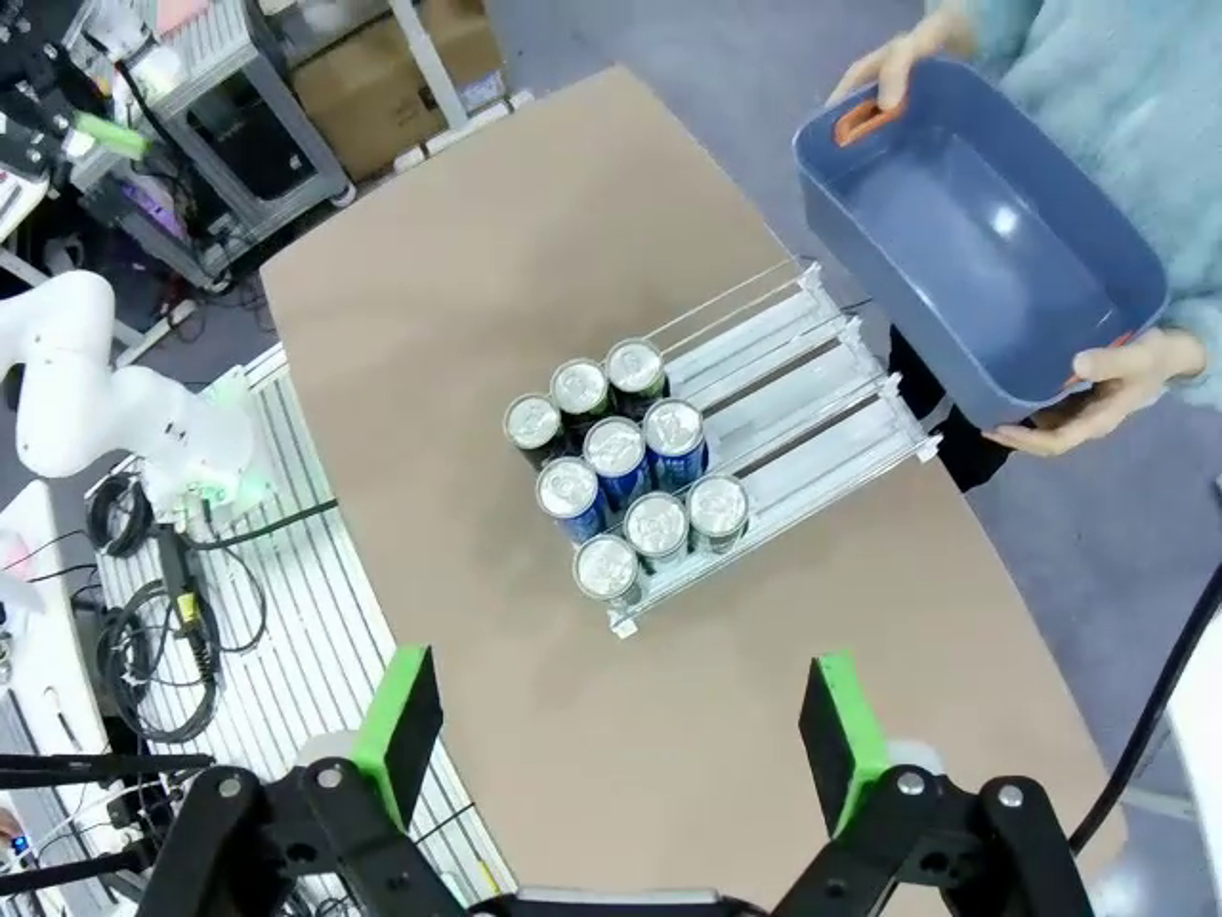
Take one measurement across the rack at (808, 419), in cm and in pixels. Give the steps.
Real size ~ 26.1 cm
Edges: (655, 330), (776, 536)
Size in the image = sqrt((776 - 655)**2 + (536 - 330)**2) = 239 px
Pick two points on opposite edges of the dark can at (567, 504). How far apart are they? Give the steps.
Real size ~ 5.1 cm
Edges: (552, 519), (597, 477)
Size in the image = sqrt((597 - 552)**2 + (519 - 477)**2) = 62 px
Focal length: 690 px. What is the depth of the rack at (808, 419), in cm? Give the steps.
Depth = focal length * real size / size in the image = 690 * 26.1 / 239 = 75.4 cm
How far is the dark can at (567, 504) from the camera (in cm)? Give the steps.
Depth = focal length * real size / size in the image = 690 * 5.1 / 62 = 56.8 cm
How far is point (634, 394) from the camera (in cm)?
61.0
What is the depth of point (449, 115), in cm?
180.6
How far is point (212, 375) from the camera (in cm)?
185.0
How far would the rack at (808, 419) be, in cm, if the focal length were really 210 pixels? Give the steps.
Depth = focal length * real size / size in the image = 210 * 26.1 / 239 = 22.9 cm
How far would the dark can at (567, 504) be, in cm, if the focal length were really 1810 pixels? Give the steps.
Depth = focal length * real size / size in the image = 1810 * 5.1 / 62 = 148.9 cm
